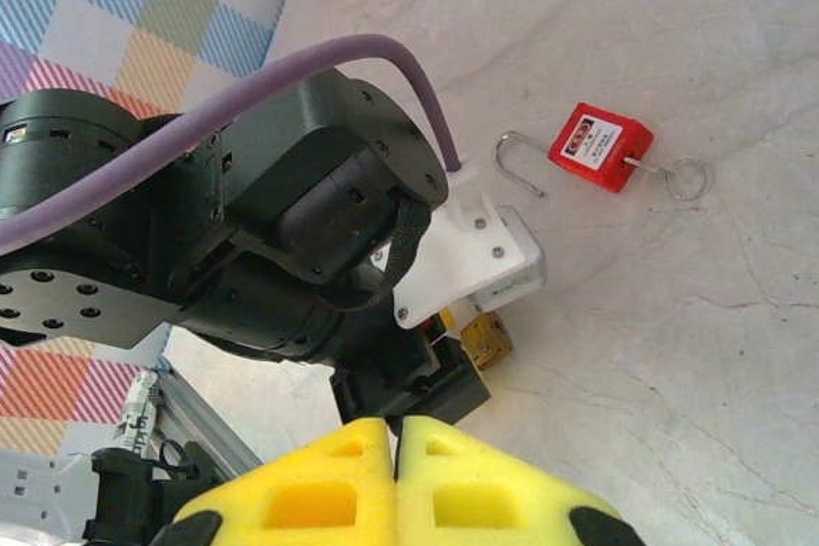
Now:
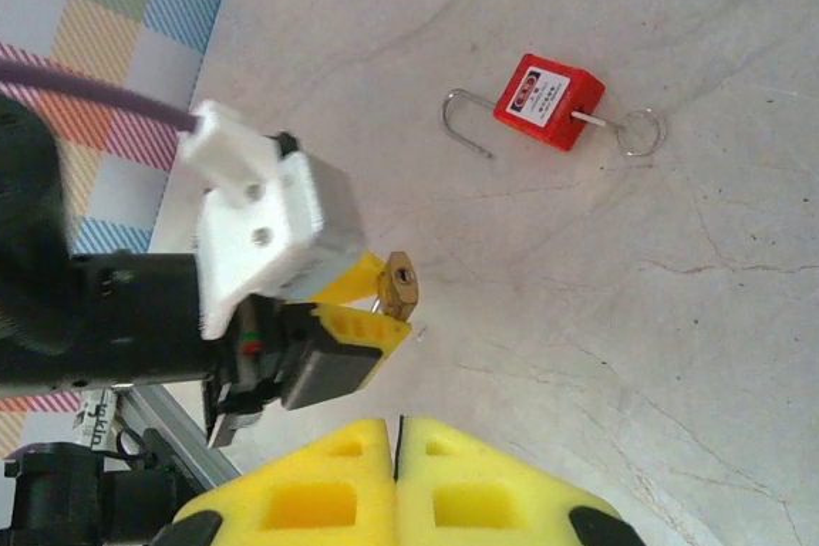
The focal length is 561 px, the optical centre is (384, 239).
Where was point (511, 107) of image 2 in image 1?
[565, 150]
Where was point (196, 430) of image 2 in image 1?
[238, 444]
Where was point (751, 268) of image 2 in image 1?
[793, 305]
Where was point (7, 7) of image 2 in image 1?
[79, 39]
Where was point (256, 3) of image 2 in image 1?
[309, 42]
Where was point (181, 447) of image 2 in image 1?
[222, 460]
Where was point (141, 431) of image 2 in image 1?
[183, 443]
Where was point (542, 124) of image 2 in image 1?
[595, 167]
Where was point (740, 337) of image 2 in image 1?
[783, 368]
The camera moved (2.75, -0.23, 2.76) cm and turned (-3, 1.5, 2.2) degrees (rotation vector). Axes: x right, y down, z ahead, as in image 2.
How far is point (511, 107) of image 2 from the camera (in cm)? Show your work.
Same point in image 1: (565, 150)
Lens distortion: small
Corrected for the turn = (565, 150) rotated by (3, -1.5, -2.2) degrees = (547, 114)
Shift in x = 547 − 511 = 36 px
Pixels from centre = 547 − 384 = 163 px
Depth = (focal length × move right − pixels from centre × move ahead) ÷ shift = (561 × 2.75 − 163 × 2.76) ÷ 36 = (1542.75 − 449.88) ÷ 36 = 1092.87 ÷ 36 = 30.4 cm
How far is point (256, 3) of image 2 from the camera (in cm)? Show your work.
Same point in image 1: (309, 42)
Lens distortion: small
Corrected for the turn = (309, 42) rotated by (3, -1.5, -2.2) degrees = (284, 11)
Shift in x = 284 − 256 = 28 px
Pixels from centre = 284 − 384 = -100 px
Depth = (focal length × move right − pixels from centre × move ahead) ÷ shift = (561 × 2.75 − (-100) × 2.76) ÷ 28 = (1542.75 − (-276)) ÷ 28 = 1818.75 ÷ 28 = 65.0 cm
